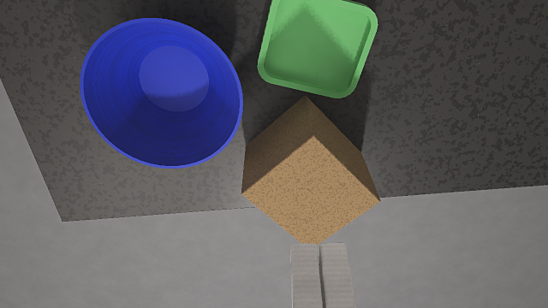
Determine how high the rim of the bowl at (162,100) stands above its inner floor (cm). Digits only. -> 5.3
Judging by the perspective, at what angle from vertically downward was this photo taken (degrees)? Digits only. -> 30
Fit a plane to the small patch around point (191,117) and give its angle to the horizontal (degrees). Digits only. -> 53
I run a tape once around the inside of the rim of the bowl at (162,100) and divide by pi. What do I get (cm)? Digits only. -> 13.8
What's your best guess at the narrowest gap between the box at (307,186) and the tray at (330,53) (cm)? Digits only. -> 0.9
